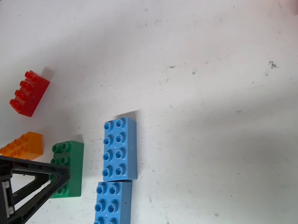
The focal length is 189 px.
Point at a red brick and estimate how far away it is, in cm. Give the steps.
Pixel: (30, 93)
Edge pixels: (19, 89), (40, 100)
Size in pixels = √((40 − 19)² + (100 − 89)²) = 24 px
True size ≈ 3.8 cm
Depth = focal length × true size / size in pixels = 189 × 3.8 / 24 = 29.9 cm
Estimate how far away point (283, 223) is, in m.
0.149
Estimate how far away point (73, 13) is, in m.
0.334
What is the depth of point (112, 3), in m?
0.298
